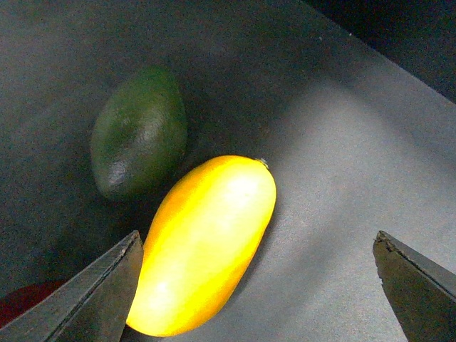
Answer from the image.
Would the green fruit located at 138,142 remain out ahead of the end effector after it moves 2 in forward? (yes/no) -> Yes.
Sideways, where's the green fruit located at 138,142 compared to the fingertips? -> 6.1 cm to the left.
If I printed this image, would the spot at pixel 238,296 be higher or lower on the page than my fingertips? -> Lower.
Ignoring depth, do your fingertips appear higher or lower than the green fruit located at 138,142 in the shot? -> Lower.
